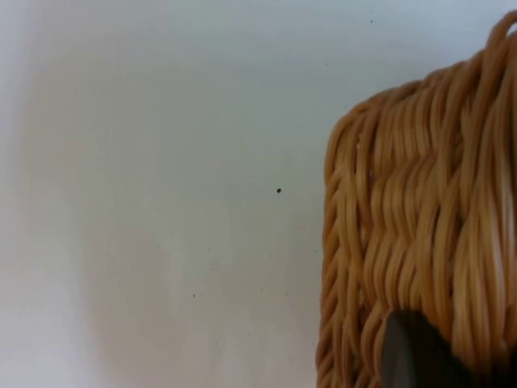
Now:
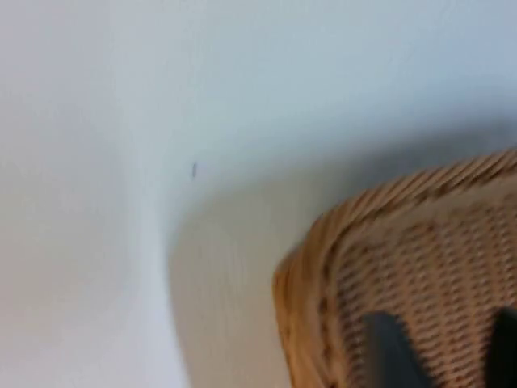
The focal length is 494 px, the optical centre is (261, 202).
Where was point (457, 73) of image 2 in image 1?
out of view
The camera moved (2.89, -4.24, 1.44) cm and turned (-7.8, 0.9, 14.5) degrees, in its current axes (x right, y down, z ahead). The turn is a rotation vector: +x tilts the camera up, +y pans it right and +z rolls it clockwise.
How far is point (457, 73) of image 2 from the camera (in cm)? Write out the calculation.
Match in image 1: out of view, so can't triangulate
Depth ≈ 33.5 cm
